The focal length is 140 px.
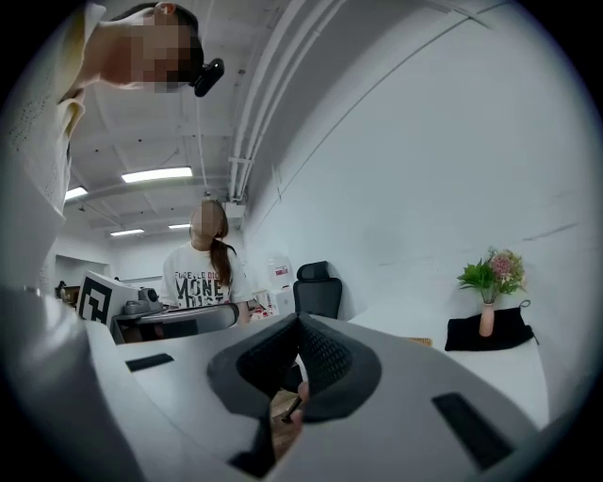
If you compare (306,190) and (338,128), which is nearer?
(338,128)

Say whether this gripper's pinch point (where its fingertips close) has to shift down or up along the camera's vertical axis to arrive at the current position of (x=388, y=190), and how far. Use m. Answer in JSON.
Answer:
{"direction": "up", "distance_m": 0.344}

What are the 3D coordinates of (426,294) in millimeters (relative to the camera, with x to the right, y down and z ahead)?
(614, 248, 543)

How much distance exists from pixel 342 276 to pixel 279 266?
952 millimetres

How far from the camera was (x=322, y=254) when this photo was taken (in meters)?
1.249

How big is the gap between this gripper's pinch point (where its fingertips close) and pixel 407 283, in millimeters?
790

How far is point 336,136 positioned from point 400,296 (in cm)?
118.3

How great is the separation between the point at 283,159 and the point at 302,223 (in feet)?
3.208

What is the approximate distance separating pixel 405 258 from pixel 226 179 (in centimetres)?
361.2

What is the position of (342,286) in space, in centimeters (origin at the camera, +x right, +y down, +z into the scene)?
(32.4, 33.7, 106.5)

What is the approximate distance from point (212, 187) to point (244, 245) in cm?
237.2

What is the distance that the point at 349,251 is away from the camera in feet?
3.236

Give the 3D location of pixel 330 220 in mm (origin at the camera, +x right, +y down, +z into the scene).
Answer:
(235, -185, 1123)

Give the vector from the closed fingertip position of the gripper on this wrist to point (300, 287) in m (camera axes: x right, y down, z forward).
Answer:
(-0.002, 0.364, 1.211)

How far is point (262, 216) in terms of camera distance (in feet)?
8.883

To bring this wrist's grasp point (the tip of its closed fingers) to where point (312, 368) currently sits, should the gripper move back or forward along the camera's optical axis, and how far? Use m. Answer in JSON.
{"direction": "back", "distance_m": 0.023}

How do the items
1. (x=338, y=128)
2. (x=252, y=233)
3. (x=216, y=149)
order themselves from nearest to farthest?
(x=338, y=128) → (x=216, y=149) → (x=252, y=233)

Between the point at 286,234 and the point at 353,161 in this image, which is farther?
the point at 286,234

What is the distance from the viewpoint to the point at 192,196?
3151 millimetres

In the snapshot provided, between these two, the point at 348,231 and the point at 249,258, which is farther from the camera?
the point at 249,258

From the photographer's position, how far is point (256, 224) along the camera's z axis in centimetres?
315.3

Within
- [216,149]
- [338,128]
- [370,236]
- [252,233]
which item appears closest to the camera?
[370,236]

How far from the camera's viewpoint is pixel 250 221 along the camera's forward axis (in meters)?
3.742

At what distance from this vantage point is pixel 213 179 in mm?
2825

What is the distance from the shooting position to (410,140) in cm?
51.8

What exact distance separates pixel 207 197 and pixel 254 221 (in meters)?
1.172

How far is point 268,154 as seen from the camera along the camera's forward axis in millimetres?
2149
